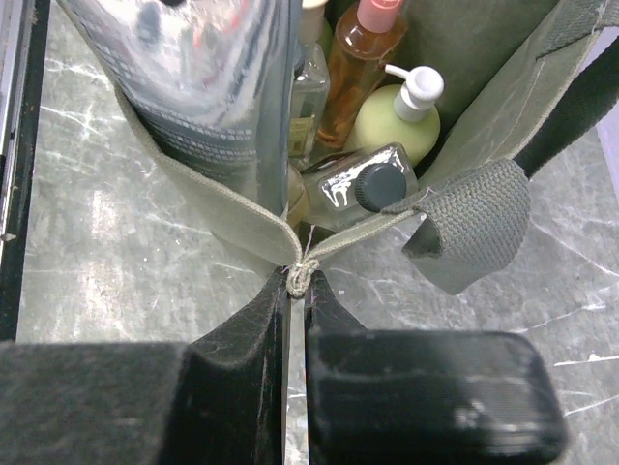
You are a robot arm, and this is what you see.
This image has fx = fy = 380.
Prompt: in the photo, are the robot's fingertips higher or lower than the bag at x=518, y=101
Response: lower

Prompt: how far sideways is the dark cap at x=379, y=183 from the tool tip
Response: 4.6 centimeters to the right

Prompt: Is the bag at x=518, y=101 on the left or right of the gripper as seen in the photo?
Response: right

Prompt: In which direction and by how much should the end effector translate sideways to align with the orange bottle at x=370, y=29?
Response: 4.4 centimeters to the right

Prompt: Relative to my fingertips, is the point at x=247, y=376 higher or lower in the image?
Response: lower

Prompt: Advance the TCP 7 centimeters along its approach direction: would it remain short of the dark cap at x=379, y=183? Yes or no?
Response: yes

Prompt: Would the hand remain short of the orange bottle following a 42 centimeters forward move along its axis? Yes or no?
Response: no

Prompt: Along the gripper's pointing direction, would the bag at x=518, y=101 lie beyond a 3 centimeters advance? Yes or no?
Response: yes

